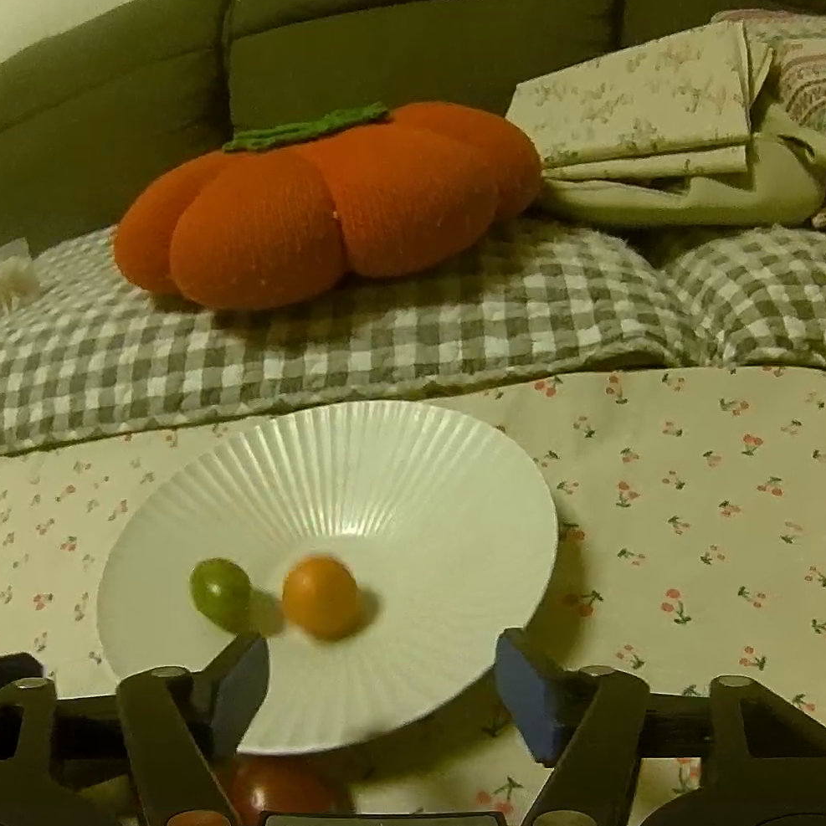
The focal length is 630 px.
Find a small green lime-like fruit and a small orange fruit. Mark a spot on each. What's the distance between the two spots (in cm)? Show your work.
Small green lime-like fruit: at (222, 588), depth ~ 25.7 cm
Small orange fruit: at (320, 596), depth ~ 26.1 cm
Gap in the image plane ~ 4.2 cm
Depth gap = 26.1 - 25.7 = 0.4 cm
Straight-line distance = sqrt(gap in the image plane**2 + depth gap**2) = sqrt(4.2**2 + 0.4**2) = 4.2 cm
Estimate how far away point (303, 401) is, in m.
0.409
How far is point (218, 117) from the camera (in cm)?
81.3
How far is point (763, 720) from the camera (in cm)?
7.5
